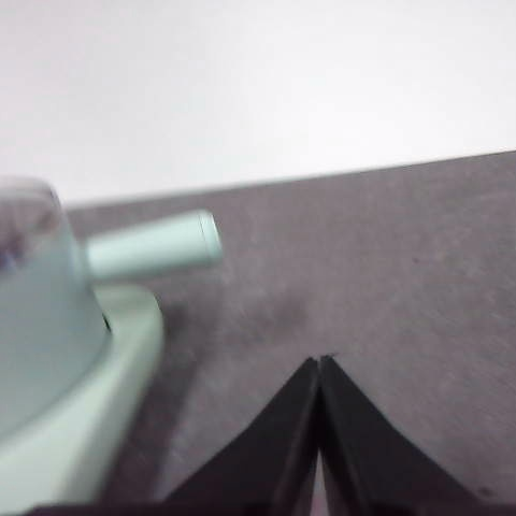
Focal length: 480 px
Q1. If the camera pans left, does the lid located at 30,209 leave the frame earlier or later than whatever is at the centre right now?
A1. later

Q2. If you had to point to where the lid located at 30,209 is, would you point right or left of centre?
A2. left

